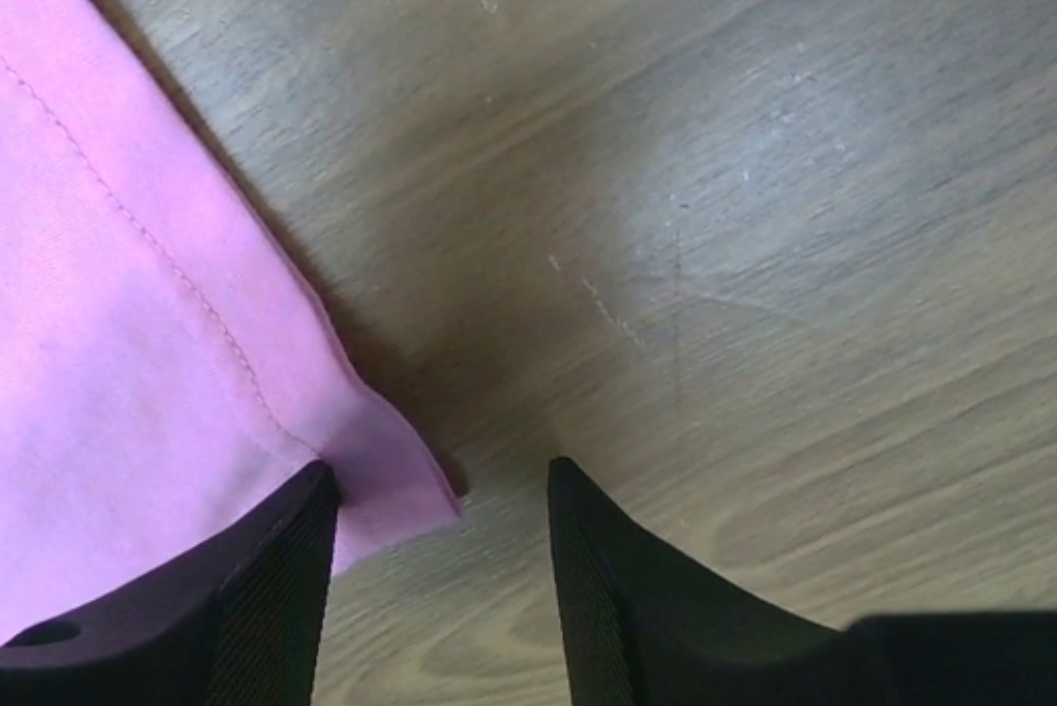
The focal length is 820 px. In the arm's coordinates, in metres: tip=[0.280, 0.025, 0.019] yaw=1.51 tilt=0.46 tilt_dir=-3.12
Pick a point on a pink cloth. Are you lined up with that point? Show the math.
Pink cloth: pixel (71, 359)
Where the gripper would land: (439, 477)
Offset right in the image ≈ -0.064 m
Offset up in the image ≈ 0.023 m
Image right, in the arm's axes = (cos(yaw), sin(yaw)) = (cos(1.51), sin(1.51)) = (0.061, 0.998)
Image up, in the arm's axes = (-sin(yaw), cos(yaw)) = (-0.998, 0.061)
Move = offset right * image right + offset up * image up = -0.064 * (0.061, 0.998) + 0.023 * (-0.998, 0.061) = (-0.027, -0.062) m
Target = tip + move = (0.280, 0.025) + (-0.027, -0.062) = (0.253, -0.037) m
Length of the move = sqrt((-0.027)^2 + (-0.062)^2) = 0.068 m
Lined up (within 0.02 m)? 0.068 >= 0.02, so no
